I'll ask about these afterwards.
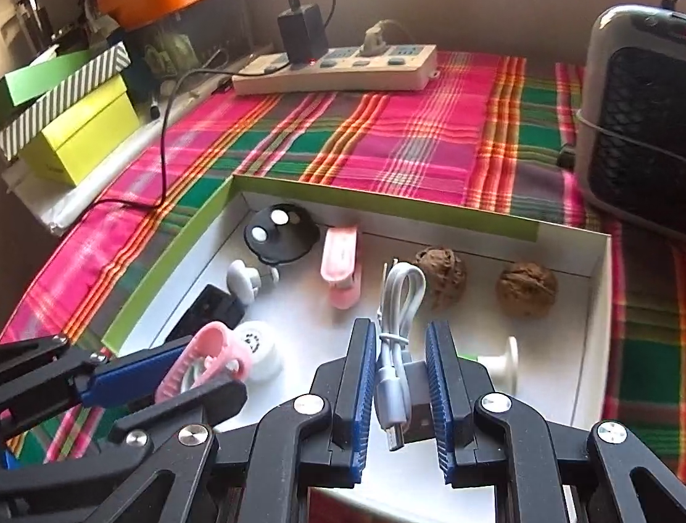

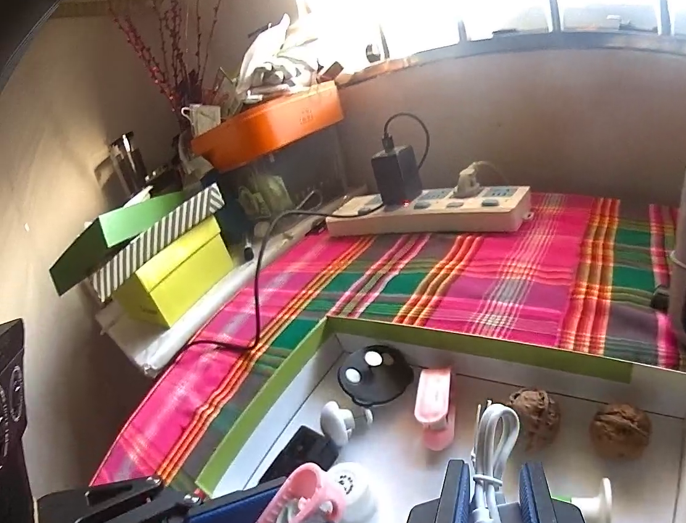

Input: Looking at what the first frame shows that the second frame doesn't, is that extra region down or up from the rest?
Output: Down
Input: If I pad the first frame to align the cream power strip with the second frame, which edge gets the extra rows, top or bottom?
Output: Top
